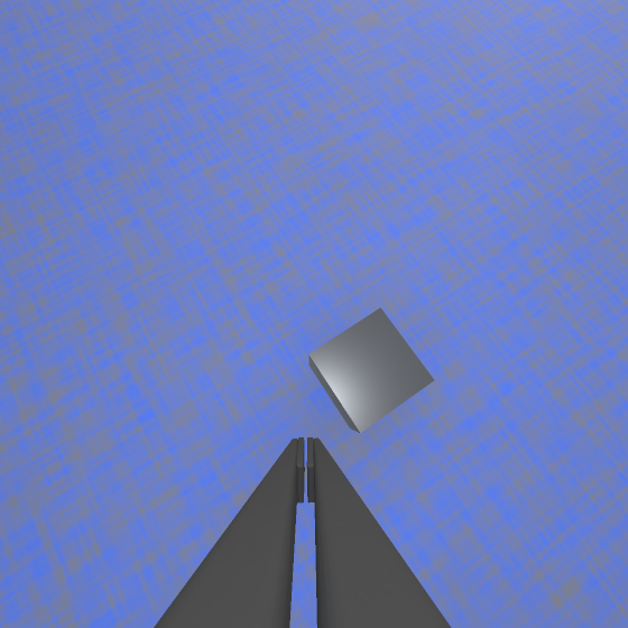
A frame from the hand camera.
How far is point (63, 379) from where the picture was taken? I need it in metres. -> approximately 0.128 metres
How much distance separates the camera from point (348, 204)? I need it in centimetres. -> approximately 15.0 centimetres
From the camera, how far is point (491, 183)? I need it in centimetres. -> approximately 15.4 centimetres
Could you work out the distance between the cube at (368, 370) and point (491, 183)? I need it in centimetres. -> approximately 11.2 centimetres
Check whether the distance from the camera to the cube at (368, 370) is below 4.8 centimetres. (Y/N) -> N
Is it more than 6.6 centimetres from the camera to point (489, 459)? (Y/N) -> Y
